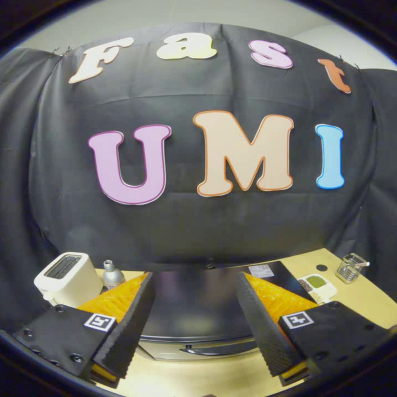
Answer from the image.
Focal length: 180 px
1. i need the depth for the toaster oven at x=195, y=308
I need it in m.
0.255 m.
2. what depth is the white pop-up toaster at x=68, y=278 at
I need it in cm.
33.0 cm.
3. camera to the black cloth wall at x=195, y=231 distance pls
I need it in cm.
65.0 cm.
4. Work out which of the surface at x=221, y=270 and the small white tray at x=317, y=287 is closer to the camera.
The surface at x=221, y=270.
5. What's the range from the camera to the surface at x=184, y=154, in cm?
56.8 cm.
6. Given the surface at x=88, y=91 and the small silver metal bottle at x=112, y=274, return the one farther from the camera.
The surface at x=88, y=91.
